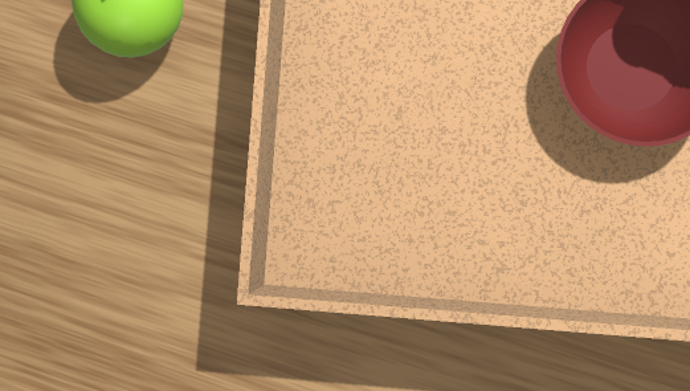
1. Need depth of the bowl at (644, 61) from the camera.
59.8 centimeters
2. Say the depth of the point at (154, 85).
62.1 centimeters
3. I'd like the distance from the camera to the point at (318, 263).
61.0 centimeters
